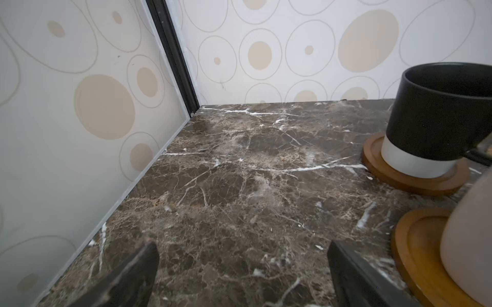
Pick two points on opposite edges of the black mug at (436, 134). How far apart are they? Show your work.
True span ≈ 12.3 cm
Endpoints: (436, 63), (436, 176)
Span in pixels = 176 - 63 = 113 px
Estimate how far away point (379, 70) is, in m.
0.378
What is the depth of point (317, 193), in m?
0.228
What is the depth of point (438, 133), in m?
0.171
